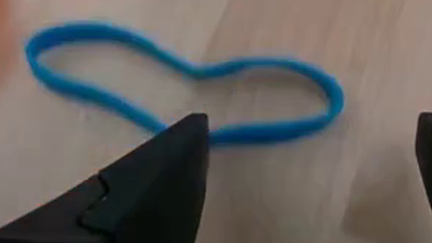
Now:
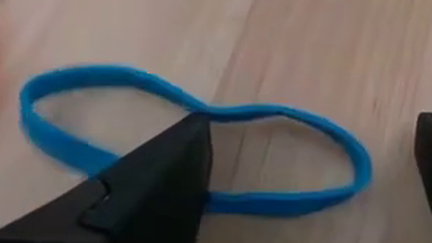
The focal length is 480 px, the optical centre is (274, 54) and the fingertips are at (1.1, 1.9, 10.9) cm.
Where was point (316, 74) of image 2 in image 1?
[302, 26]
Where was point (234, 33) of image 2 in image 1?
out of view
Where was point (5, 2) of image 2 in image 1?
out of view
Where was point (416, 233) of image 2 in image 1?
[388, 155]
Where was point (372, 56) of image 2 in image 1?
[353, 11]
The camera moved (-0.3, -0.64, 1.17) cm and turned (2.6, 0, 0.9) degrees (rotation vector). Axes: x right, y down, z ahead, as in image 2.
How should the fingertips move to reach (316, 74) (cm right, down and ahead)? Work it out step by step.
Match in image 1: (302, 26)
Lens distortion: small
Corrected for the turn = (302, 26) rotated by (-2.6, 0, -0.9) degrees = (302, 47)
Parallax in y = 47 - 74 = -27 px
Pixels from centre = 47 - 54 = -7 px
Depth = (focal length * move down - pixels from centre * move ahead) / parallax = (480 * (-0.64) - (-7) * 1.17) / (-27) = (-307.2 - (-8.19)) / (-27) = -299.01 / (-27) = 11.1 cm
Right of the camera = (x - centre x) * depth / focal length = (316 - 274) * 11.1 / 480 = 1.0 cm
Down from the camera = (y - centre y) * depth / focal length = (74 - 54) * 11.1 / 480 = 0.5 cm
From the fingertips = (right, down, depth) - fingertips = (1.0, 0.5, 11.1) - (1.1, 1.9, 10.9) = (-0.1, -1.4, 0.2) cm
Would the fingertips close on that exact spot? maybe
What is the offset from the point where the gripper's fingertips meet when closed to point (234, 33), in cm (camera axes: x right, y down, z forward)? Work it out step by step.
Match in image 1: out of view, so can't triangulate
Depth ≈ 12.3 cm
Right of the camera = (x - centre x) * depth / focal length = (234 - 274) * 12.3 / 480 = -1.0 cm
Down from the camera = (y - centre y) * depth / focal length = (33 - 54) * 12.3 / 480 = -0.5 cm
From the fingertips = (right, down, depth) - fingertips = (-1.0, -0.5, 12.3) - (1.1, 1.9, 10.9) = (-2.1, -2.4, 1.4) cm
Would the fingertips close on that exact spot? no
